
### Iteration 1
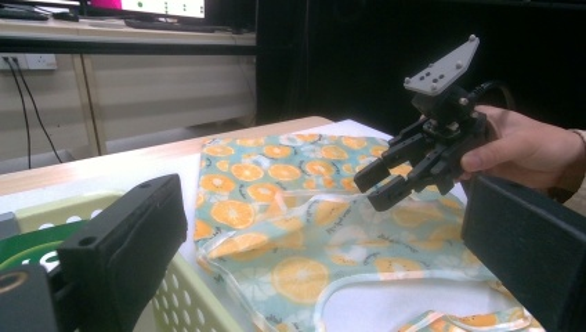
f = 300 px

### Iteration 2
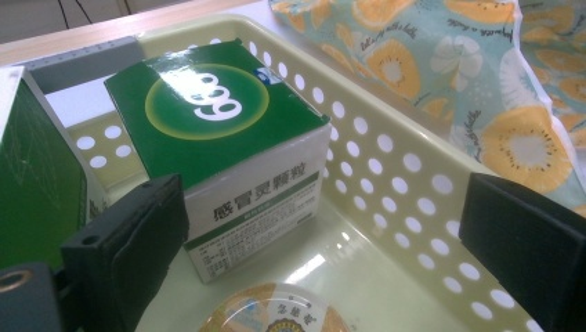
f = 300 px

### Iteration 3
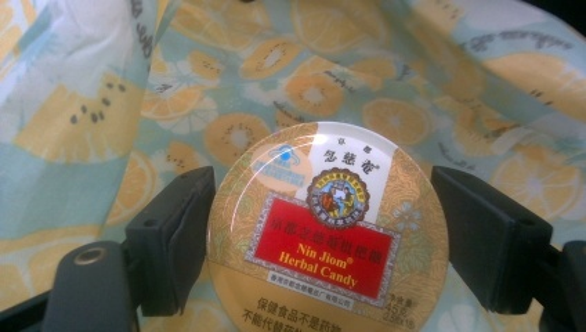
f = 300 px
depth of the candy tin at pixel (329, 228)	7.1cm
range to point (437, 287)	6.9cm
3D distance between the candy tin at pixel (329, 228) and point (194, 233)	3.3cm
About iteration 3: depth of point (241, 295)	6.9cm
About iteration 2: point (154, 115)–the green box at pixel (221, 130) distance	3.1cm
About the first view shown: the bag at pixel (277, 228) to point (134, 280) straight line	27.2cm
